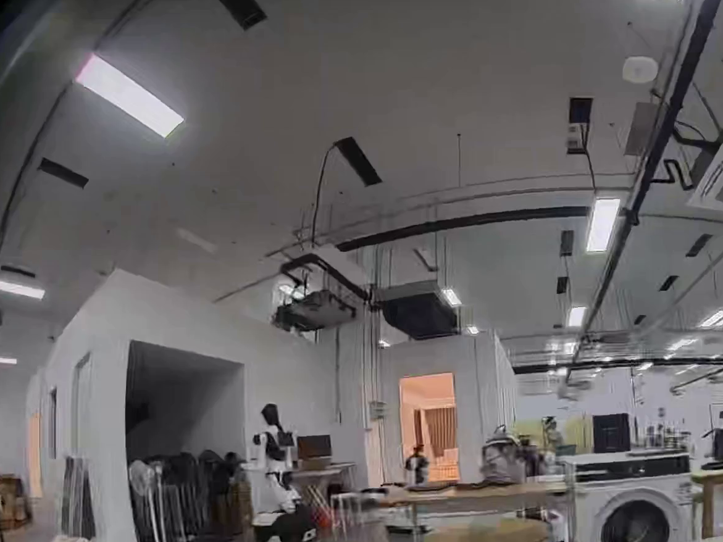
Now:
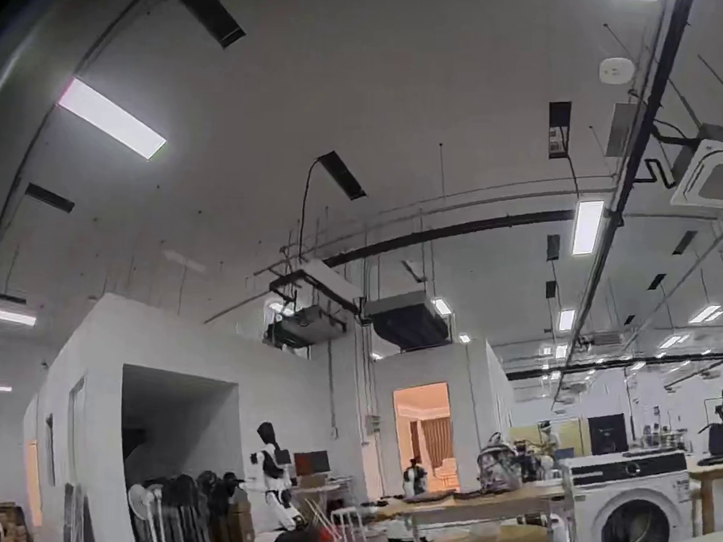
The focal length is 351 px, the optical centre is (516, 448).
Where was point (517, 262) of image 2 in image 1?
[529, 256]
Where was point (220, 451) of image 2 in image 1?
[223, 431]
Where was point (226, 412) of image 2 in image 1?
[231, 392]
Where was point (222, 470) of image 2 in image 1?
[224, 450]
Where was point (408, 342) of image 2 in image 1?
[417, 331]
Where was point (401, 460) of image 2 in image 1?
[403, 448]
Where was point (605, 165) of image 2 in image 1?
[624, 164]
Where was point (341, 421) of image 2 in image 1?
[346, 407]
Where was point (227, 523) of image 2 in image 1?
[226, 503]
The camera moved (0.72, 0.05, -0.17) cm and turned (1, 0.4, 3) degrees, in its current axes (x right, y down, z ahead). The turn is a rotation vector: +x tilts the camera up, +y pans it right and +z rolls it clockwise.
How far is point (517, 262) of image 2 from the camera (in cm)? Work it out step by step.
Same point in image 1: (529, 256)
Lens distortion: too large to triangulate
Estimated depth ≈ 744.7 cm
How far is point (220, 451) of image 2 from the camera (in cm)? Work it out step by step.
Same point in image 1: (223, 431)
Lens distortion: too large to triangulate
Estimated depth ≈ 398.4 cm
